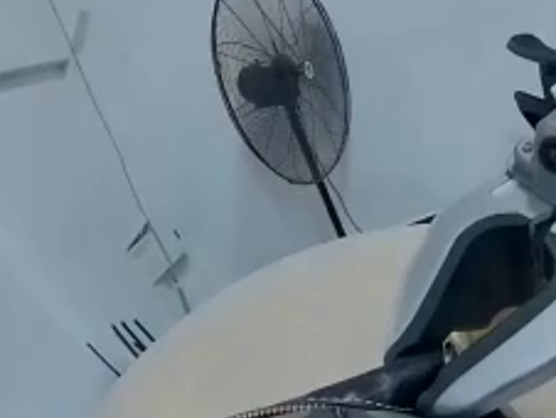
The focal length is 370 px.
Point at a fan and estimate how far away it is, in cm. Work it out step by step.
Pixel: (281, 70)
Endpoints: (230, 114), (347, 85)
Apparent span = sqrt((347 - 230)^2 + (114 - 85)^2) = 121 px
True span: about 41.5 cm
Depth = focal length * true span / apparent span = 370 * 41.5 / 121 = 126.9 cm
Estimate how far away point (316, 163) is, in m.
1.39
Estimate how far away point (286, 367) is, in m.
0.54
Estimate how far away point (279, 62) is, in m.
1.16
